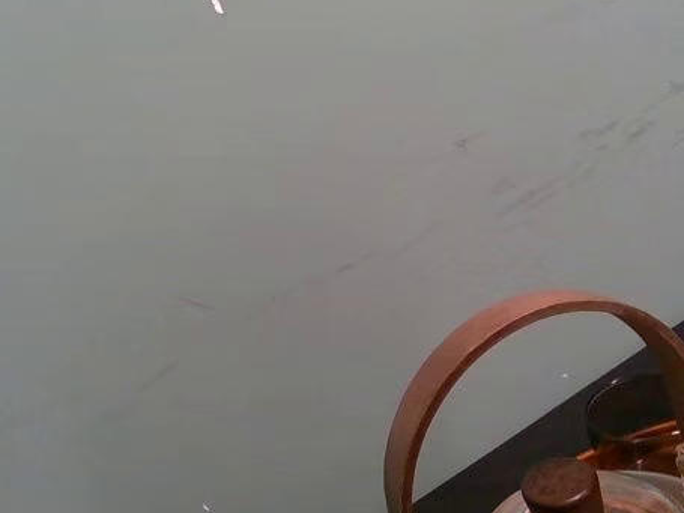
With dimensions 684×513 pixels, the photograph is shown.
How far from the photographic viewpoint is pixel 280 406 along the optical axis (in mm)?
420

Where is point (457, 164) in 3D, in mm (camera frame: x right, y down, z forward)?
(81, -64, 415)

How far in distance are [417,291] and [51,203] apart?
0.791 ft

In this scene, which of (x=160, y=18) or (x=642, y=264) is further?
(x=642, y=264)

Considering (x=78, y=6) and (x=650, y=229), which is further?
(x=650, y=229)

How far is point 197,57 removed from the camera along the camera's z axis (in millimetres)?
365

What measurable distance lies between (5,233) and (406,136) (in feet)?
0.837

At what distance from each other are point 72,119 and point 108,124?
0.020 metres

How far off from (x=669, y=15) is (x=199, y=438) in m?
0.457

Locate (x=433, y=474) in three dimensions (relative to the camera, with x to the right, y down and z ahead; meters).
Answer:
(0.071, 0.170, 0.455)

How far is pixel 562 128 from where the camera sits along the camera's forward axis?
0.429m

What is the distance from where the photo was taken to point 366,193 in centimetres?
40.4

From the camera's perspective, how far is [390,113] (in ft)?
1.302

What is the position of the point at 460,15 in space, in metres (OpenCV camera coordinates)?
(0.079, -0.159, 0.394)

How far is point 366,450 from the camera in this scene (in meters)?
0.441

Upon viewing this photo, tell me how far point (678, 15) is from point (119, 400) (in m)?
0.483

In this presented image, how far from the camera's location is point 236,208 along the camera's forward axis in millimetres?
387

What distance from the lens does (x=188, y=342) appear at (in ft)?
1.301

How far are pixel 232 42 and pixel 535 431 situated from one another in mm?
355

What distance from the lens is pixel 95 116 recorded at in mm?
360
